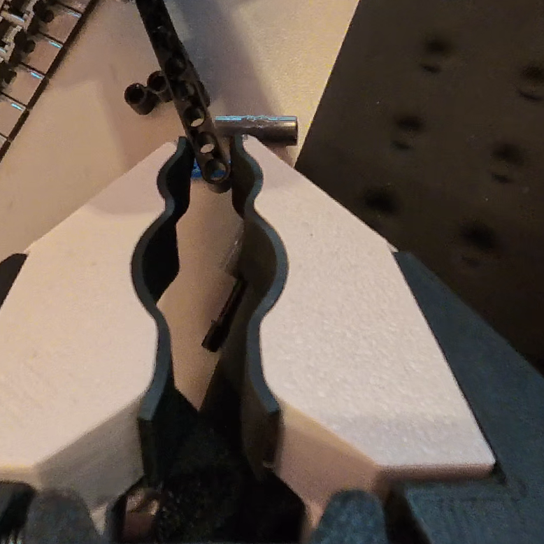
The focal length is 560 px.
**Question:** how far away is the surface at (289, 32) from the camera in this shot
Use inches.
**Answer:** The depth is 6.6 in.

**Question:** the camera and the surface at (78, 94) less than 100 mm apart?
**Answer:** No

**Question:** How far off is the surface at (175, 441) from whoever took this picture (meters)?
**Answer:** Its depth is about 0.151 m.

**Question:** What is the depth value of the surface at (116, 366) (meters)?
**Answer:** That's 0.075 m.

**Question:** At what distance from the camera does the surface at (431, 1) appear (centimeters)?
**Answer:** Approximately 14.4 cm.

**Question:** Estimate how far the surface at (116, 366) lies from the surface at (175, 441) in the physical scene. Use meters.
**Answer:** ~0.082 m

